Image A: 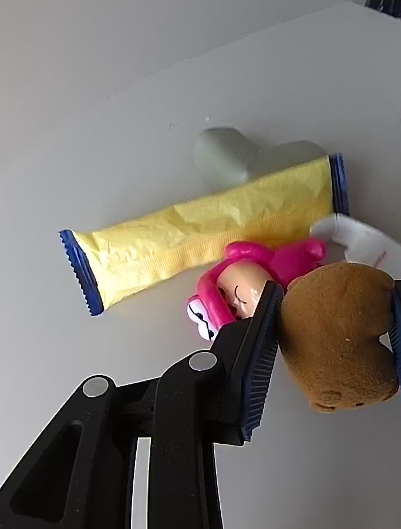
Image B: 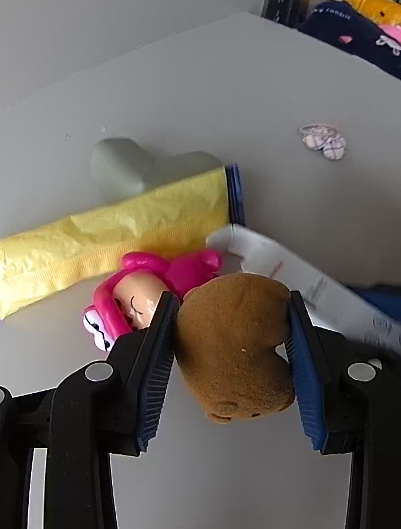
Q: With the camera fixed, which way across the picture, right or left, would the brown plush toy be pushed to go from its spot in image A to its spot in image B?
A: left
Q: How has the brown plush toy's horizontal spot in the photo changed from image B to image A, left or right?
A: right
